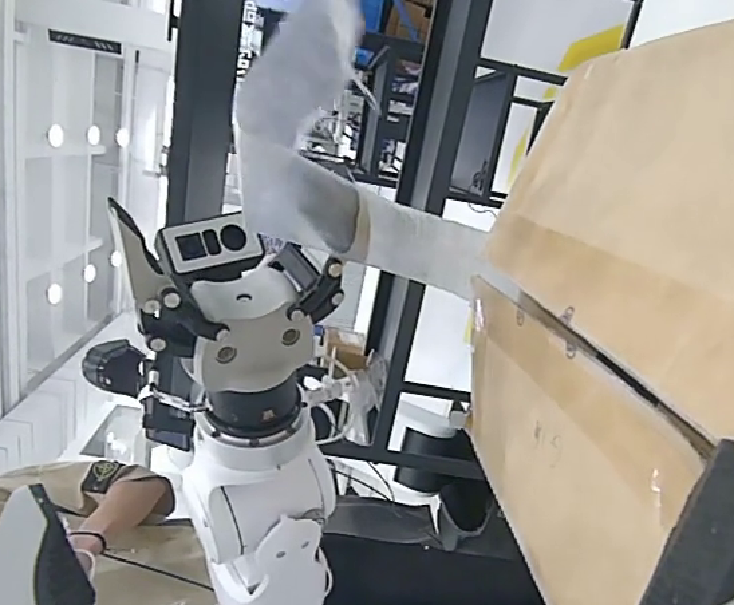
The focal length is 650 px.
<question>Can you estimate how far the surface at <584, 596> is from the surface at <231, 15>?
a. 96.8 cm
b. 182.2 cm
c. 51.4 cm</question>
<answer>a.</answer>
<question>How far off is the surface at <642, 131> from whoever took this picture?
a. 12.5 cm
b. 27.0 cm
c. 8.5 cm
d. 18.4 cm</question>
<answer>b.</answer>
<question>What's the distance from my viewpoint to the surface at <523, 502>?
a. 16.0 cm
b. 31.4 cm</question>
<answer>b.</answer>
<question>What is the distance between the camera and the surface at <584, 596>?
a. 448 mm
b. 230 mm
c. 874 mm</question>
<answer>b.</answer>
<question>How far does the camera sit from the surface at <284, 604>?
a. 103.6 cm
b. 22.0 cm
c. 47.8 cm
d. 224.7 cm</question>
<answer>c.</answer>
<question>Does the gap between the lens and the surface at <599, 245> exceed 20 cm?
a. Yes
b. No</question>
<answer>a.</answer>
